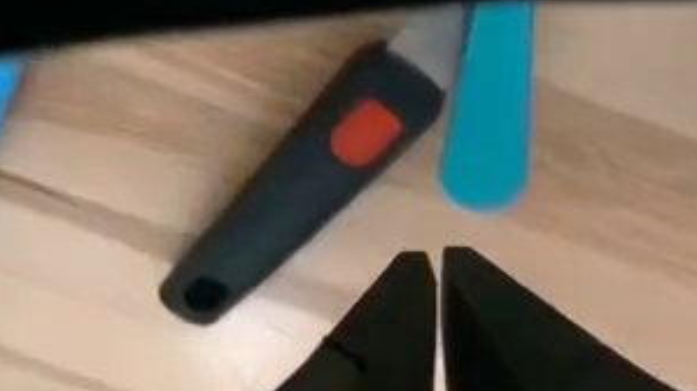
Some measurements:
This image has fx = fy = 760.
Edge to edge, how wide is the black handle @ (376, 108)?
2.4 centimetres
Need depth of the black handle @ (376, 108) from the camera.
18.7 centimetres
